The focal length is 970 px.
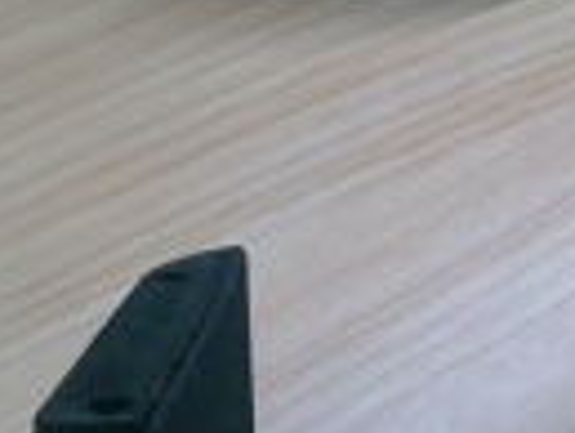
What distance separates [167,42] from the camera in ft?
0.689

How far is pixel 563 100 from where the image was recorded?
0.192 metres

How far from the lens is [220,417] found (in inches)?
3.50

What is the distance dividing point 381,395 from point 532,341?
1.05 inches

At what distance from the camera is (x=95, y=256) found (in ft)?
0.562

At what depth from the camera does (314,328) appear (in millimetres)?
158

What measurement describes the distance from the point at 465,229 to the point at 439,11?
6.4 centimetres

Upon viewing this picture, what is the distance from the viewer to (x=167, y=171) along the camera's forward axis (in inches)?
7.26

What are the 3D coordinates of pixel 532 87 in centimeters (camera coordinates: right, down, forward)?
(5.0, -2.6, 19.5)

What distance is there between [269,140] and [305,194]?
0.016 meters

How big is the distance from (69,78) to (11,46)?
0.017 m

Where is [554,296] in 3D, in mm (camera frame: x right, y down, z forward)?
(45, 14, 159)

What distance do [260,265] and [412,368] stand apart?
3.3cm

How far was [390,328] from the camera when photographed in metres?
0.157

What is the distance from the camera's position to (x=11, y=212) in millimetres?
180

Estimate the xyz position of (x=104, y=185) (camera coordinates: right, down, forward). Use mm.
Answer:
(-33, -5, 183)

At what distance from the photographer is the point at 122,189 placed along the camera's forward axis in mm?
182
